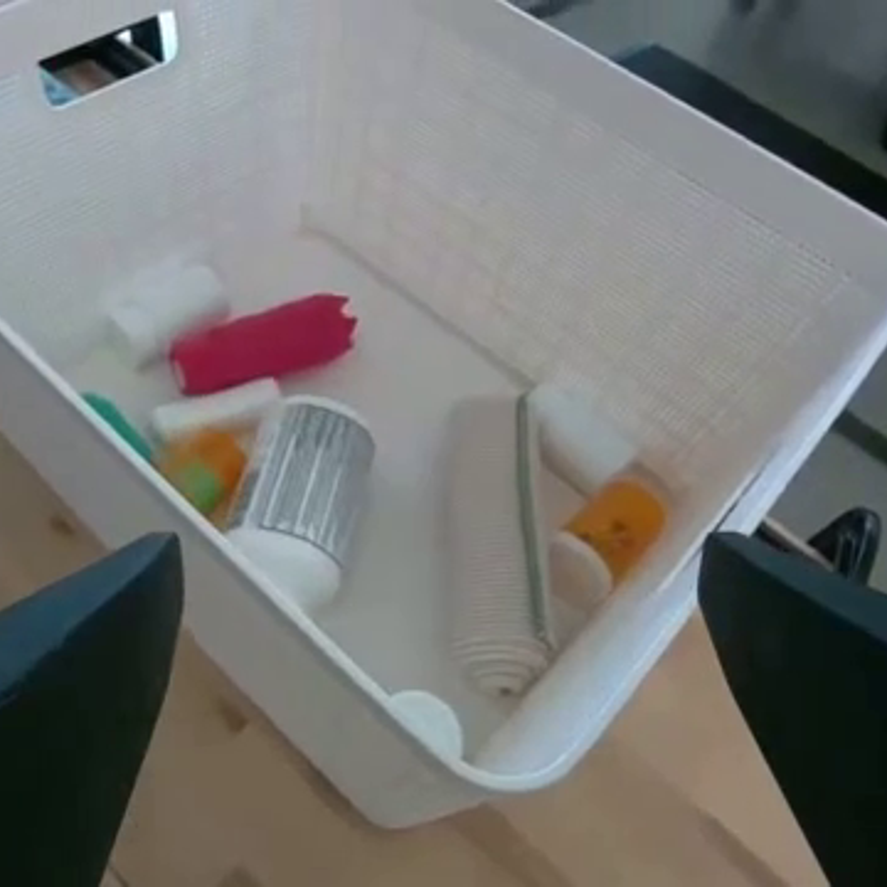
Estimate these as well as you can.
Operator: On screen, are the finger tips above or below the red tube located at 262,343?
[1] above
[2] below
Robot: [2]
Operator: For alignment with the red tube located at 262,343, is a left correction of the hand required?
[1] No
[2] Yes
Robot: [2]
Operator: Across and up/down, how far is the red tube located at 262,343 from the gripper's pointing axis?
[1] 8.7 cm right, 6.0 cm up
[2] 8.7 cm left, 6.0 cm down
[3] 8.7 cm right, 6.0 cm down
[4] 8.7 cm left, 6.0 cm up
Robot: [2]
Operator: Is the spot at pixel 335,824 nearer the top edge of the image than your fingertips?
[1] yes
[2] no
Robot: [2]
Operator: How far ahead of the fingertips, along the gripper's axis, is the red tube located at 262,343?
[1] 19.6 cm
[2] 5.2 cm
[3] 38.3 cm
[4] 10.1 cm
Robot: [3]
